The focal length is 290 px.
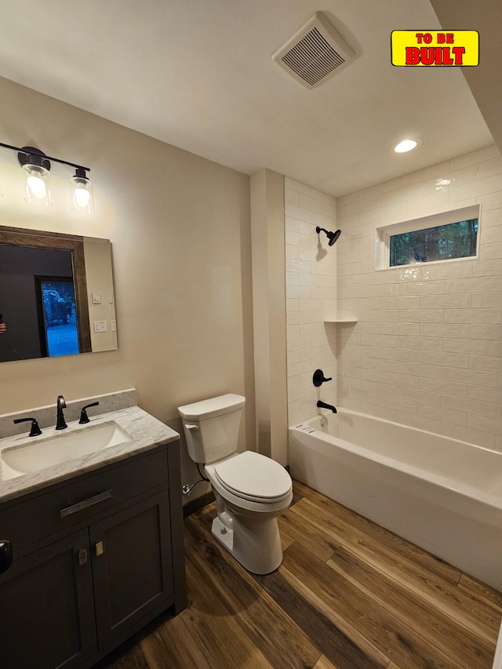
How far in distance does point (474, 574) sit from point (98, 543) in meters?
1.89

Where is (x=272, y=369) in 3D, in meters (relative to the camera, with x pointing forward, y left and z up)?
(2.27, -0.17, -0.27)

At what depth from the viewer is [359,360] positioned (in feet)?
8.95

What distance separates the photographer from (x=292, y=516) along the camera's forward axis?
200 cm

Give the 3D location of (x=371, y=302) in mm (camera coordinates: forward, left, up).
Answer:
(2596, -1090, 291)

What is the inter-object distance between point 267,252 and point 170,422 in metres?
1.41

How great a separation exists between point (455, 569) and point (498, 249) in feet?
6.45

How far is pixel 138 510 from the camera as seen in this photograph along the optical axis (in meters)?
1.20

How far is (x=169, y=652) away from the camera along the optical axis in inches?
47.9

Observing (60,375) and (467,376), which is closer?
(60,375)

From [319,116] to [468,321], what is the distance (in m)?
1.69

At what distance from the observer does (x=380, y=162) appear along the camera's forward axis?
2.12 m

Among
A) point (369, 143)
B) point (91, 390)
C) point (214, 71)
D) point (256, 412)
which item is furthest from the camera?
point (256, 412)

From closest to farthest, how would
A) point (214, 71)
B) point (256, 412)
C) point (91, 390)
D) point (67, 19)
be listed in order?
1. point (67, 19)
2. point (214, 71)
3. point (91, 390)
4. point (256, 412)

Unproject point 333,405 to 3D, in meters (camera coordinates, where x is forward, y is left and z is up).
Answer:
(2.91, -0.84, -0.72)

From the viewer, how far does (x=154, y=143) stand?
1774 mm

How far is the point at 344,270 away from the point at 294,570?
2.36m

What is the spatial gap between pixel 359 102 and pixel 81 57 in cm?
131

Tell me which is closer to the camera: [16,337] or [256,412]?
[16,337]

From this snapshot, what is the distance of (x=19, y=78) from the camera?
1310 mm

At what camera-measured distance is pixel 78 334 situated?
152 centimetres

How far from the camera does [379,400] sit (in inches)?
102

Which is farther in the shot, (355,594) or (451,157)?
(451,157)
